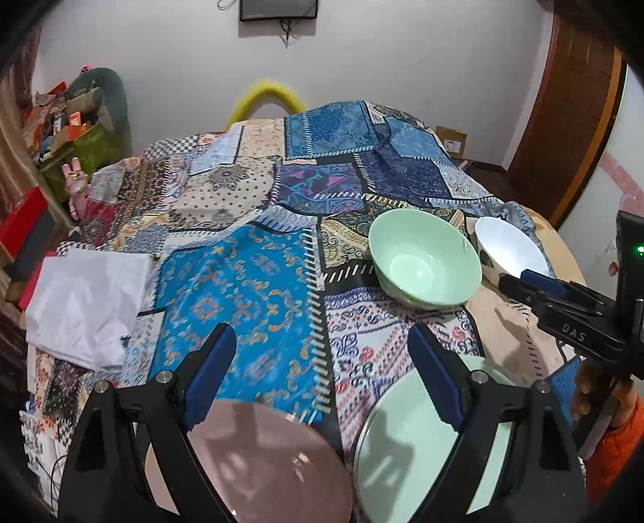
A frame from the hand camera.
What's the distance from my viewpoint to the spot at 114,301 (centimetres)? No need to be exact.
Around 38 cm.
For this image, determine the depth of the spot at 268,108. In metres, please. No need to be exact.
Around 1.25 m.
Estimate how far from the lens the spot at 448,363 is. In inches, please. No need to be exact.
Around 3 in.
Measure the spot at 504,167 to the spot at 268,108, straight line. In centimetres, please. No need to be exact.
Around 220 cm.
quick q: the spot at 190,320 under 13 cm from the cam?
No.
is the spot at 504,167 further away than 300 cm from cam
No.
